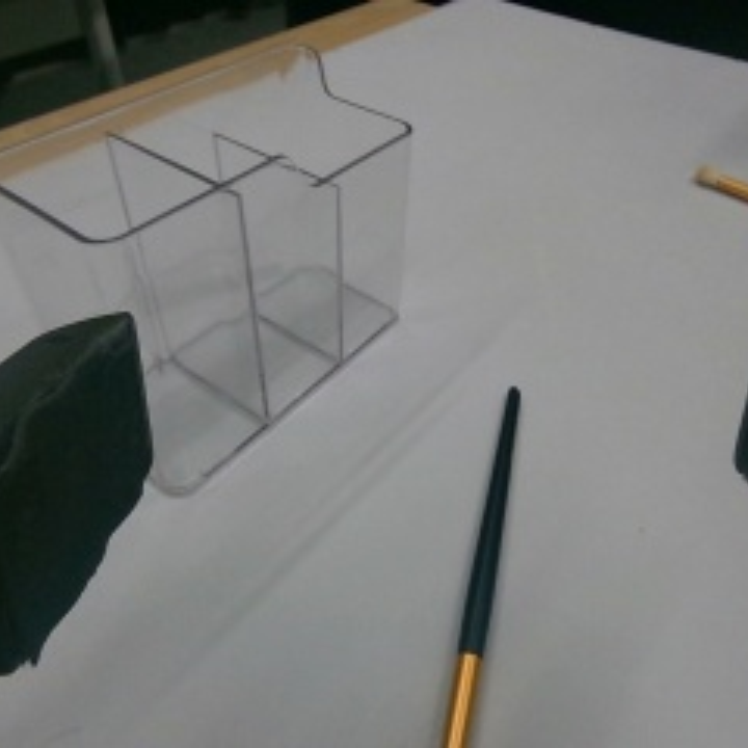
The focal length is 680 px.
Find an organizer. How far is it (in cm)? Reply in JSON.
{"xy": [194, 210], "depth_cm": 17.2}
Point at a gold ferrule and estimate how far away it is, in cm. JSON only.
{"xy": [465, 668], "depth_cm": 18.3}
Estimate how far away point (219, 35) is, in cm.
237.4
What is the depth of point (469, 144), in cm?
42.1
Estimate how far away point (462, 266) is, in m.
0.329
